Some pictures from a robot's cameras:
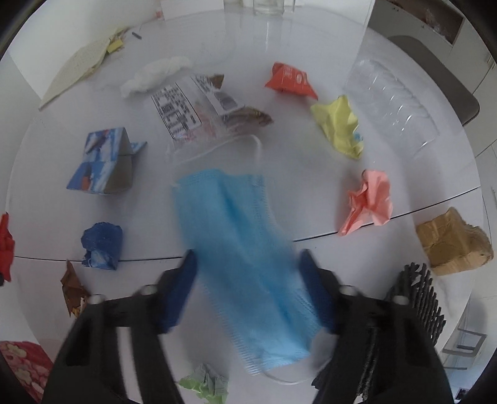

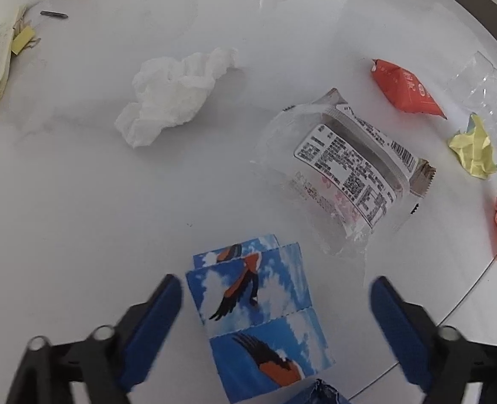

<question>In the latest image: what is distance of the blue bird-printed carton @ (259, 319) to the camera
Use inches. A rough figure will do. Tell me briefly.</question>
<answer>About 4 inches.</answer>
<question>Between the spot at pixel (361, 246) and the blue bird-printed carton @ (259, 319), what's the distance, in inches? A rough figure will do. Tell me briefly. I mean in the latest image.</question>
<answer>Just about 3 inches.</answer>
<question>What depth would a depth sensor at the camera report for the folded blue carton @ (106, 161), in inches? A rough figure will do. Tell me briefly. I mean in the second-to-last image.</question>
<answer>5 inches or so.</answer>
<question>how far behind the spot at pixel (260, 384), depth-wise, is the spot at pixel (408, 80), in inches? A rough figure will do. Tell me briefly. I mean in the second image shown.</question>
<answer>Approximately 3 inches.</answer>
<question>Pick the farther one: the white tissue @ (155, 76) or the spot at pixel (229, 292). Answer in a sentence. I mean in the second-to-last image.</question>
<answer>It would be the white tissue @ (155, 76).</answer>
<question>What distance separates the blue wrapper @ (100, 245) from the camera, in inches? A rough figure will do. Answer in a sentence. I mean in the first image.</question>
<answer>Its depth is about 4 inches.</answer>
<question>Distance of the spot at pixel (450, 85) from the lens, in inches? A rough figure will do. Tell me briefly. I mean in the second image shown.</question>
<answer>Looks like 8 inches.</answer>
